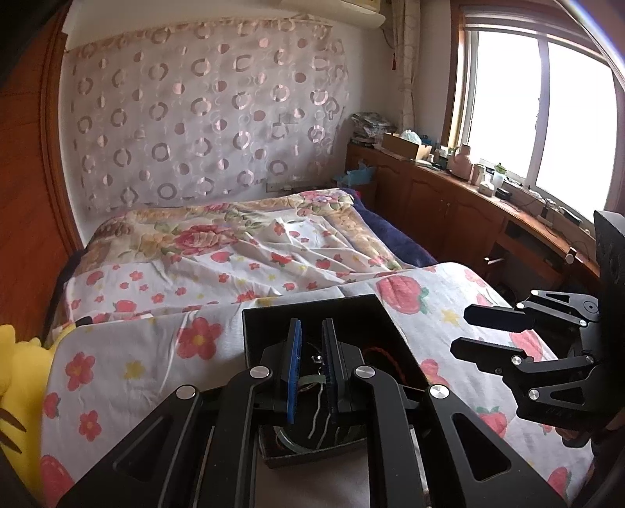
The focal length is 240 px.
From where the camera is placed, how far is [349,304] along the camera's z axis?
22.2 cm

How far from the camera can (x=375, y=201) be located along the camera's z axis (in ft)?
6.059

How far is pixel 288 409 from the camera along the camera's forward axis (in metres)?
0.066

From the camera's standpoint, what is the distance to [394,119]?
5.862 feet

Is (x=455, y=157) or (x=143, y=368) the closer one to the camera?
(x=143, y=368)

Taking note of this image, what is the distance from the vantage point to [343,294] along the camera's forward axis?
1.023 ft

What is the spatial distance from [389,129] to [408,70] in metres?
0.604

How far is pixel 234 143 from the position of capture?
1.608m

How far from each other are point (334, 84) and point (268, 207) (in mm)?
1353

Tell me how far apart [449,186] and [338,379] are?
1.494 m

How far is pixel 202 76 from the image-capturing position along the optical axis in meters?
1.174

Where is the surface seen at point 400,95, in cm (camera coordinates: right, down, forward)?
(76.1, -146.7, 158.5)

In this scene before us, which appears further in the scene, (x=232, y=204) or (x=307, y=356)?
(x=232, y=204)

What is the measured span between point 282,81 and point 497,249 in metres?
1.853

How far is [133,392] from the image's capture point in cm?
16.3

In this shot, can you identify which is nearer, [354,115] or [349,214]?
[349,214]

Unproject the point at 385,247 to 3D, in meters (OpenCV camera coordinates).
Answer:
(0.300, -0.076, 0.955)
